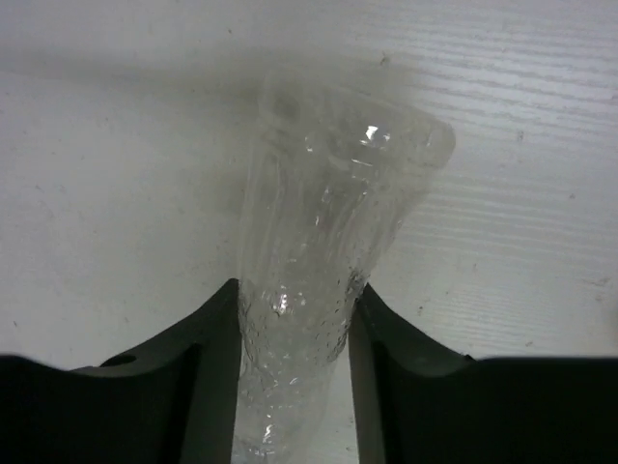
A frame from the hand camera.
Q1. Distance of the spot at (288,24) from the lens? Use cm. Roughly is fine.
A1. Close to 15 cm.

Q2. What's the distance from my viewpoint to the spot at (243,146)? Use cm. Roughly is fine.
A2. Close to 17 cm.

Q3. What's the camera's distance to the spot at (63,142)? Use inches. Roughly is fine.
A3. I'd estimate 7 in.

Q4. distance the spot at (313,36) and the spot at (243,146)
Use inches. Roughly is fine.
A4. Roughly 2 in.

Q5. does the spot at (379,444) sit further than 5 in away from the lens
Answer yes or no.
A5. no

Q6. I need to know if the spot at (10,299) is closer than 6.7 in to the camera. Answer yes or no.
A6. no

